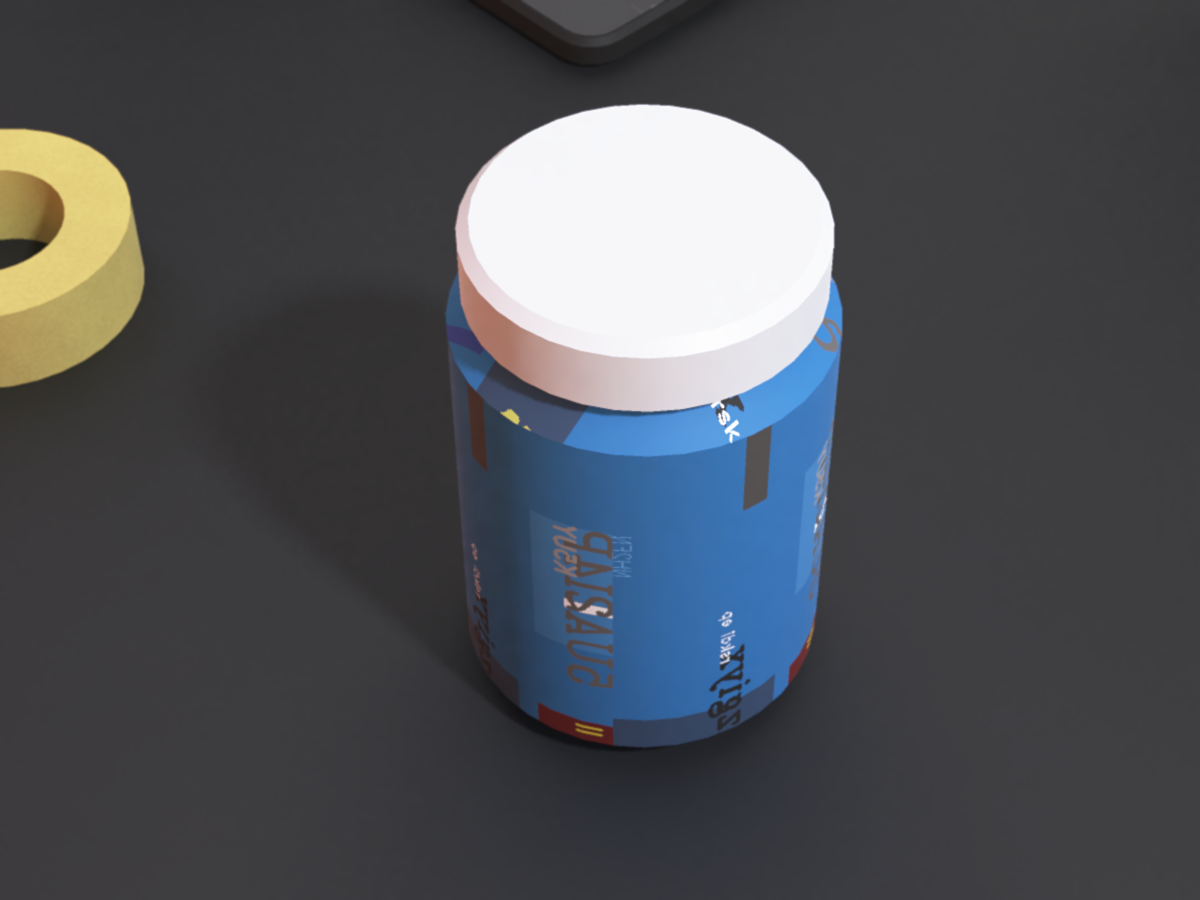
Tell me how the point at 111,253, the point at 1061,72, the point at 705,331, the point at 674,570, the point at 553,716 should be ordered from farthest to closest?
1. the point at 1061,72
2. the point at 111,253
3. the point at 553,716
4. the point at 674,570
5. the point at 705,331

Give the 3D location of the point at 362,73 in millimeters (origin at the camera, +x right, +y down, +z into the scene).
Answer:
(-55, -87, 542)

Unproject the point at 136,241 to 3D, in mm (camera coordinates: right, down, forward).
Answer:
(-96, -43, 487)

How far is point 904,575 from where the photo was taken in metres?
0.437

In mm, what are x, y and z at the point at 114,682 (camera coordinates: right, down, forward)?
(-87, 42, 421)

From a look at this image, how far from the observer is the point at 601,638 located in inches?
15.09

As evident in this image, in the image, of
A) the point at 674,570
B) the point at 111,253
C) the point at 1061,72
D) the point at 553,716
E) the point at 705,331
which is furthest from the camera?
the point at 1061,72

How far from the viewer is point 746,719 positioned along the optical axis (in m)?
0.407

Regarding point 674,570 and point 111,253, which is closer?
point 674,570

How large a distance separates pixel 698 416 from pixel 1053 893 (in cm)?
10.6

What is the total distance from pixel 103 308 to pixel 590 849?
6.23 inches

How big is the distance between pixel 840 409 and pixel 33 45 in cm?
21.6

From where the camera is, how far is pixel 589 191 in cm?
36.1

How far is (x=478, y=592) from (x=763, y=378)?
0.249ft

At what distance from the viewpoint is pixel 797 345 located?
13.89 inches

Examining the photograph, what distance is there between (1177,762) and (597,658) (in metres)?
0.104

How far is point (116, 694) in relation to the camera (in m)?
0.420

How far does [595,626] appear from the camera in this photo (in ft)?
1.252

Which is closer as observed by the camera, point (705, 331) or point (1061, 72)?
point (705, 331)

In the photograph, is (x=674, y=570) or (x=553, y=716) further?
(x=553, y=716)

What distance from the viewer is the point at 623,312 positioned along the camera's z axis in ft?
1.125

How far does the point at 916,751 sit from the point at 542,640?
71mm

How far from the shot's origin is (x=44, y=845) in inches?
15.66
